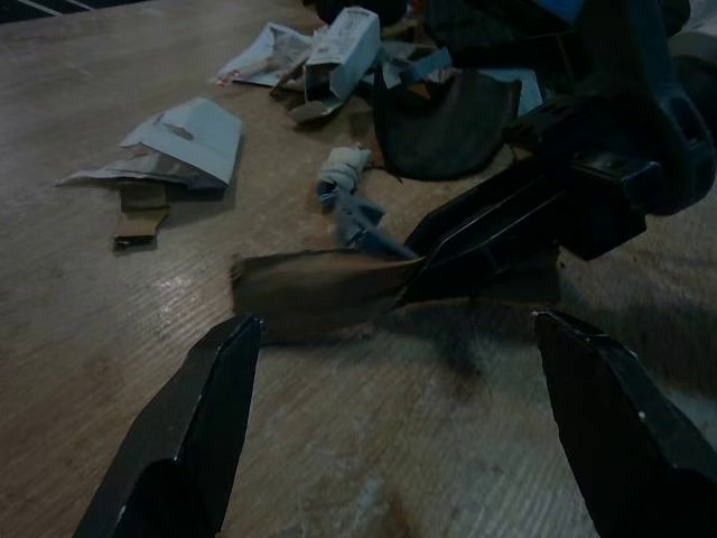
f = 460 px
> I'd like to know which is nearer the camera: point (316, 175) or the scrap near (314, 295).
the scrap near (314, 295)
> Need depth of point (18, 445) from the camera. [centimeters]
14.4 cm
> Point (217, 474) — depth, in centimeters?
7.5 cm
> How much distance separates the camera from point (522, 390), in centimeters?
17.5 cm
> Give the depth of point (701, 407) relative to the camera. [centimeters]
17.9 cm
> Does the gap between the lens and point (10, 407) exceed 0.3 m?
no
